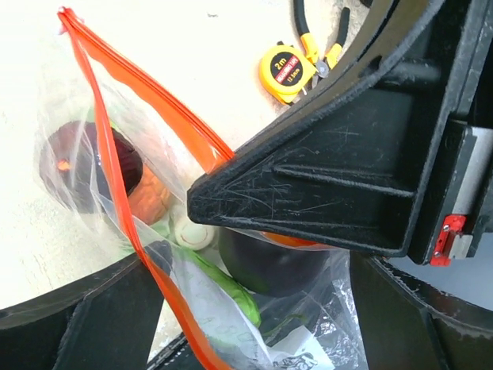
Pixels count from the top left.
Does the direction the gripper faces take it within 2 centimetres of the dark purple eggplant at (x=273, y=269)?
No
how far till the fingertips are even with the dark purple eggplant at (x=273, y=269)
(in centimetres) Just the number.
2.2
